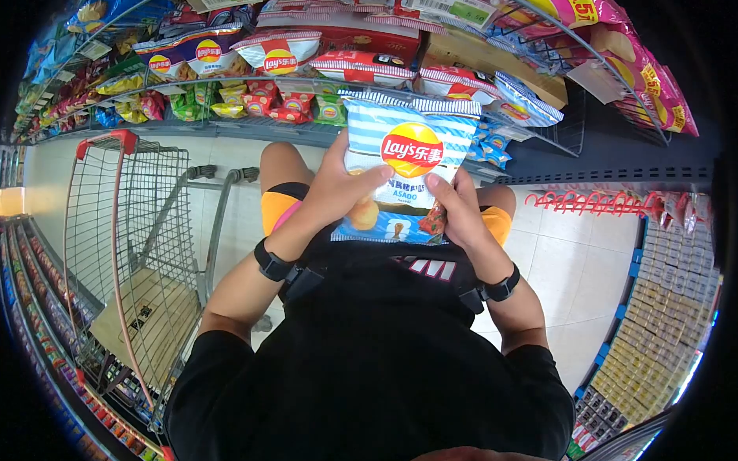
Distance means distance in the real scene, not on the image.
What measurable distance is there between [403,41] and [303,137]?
491 mm

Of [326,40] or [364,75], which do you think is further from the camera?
[326,40]

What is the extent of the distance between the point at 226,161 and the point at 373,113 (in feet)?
3.35

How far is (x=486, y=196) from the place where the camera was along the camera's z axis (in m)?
0.56

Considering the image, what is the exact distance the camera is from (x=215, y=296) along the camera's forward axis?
29.0 cm

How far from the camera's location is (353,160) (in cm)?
26.9

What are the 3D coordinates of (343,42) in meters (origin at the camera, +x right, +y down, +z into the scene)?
(-0.052, -0.412, 0.411)

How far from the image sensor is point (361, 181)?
265mm

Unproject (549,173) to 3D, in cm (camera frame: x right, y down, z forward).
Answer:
(54.6, -15.8, 56.5)

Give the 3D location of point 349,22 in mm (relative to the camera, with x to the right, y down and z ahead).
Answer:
(-37, -435, 367)

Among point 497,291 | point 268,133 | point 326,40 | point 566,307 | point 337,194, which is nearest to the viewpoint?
point 337,194

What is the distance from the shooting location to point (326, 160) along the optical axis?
278mm

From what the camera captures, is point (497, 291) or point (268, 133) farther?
point (268, 133)

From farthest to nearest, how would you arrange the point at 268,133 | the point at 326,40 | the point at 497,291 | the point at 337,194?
the point at 268,133 > the point at 326,40 > the point at 497,291 > the point at 337,194

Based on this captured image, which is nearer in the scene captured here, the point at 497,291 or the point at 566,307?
the point at 497,291

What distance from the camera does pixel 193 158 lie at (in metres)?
0.90

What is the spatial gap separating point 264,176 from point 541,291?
140.1 cm

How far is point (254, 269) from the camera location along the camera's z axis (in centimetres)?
29.5

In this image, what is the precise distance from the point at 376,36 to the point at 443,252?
0.47 meters

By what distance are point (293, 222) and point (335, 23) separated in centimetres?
43.2

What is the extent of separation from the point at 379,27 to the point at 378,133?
1.131ft

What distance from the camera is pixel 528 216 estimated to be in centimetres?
100.8

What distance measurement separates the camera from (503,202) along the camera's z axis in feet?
1.75
